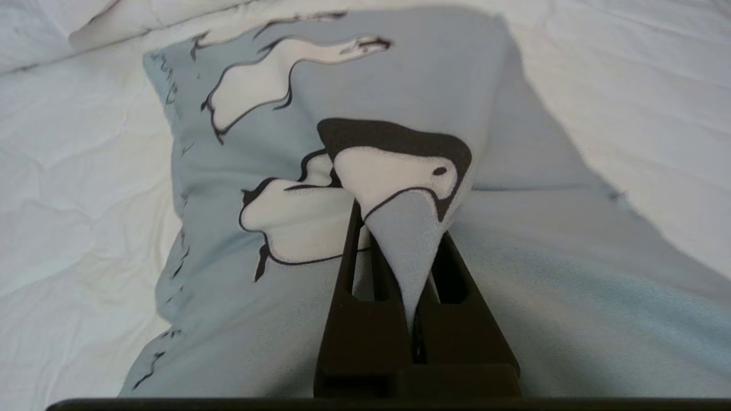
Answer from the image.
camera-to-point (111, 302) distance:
57.6 centimeters
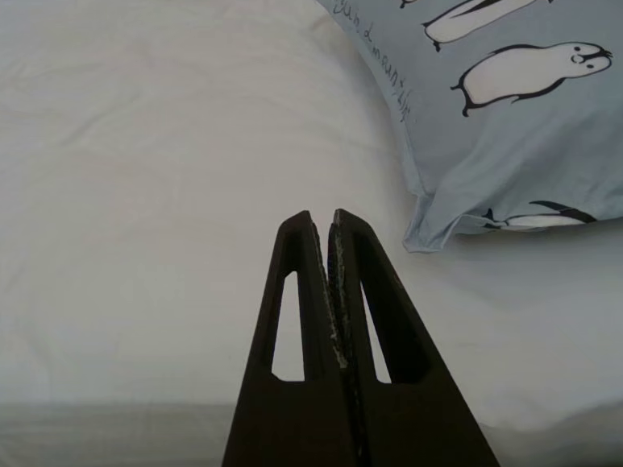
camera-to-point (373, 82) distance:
72.3 centimeters
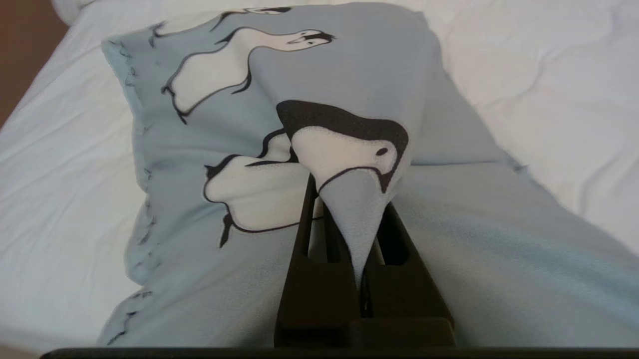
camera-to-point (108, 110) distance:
71.4 centimeters
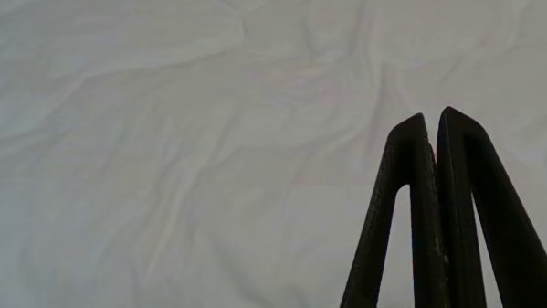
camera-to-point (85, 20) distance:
71.4 centimeters
